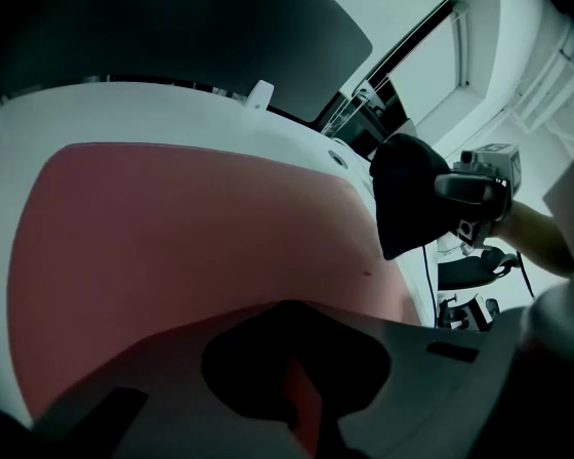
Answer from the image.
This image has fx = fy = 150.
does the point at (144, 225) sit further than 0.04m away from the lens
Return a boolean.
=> True
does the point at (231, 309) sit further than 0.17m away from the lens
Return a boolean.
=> False
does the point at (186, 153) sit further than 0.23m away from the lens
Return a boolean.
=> False
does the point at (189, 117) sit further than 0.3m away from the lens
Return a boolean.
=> False
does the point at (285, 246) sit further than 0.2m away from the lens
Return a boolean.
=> False
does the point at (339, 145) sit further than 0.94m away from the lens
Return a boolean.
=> False
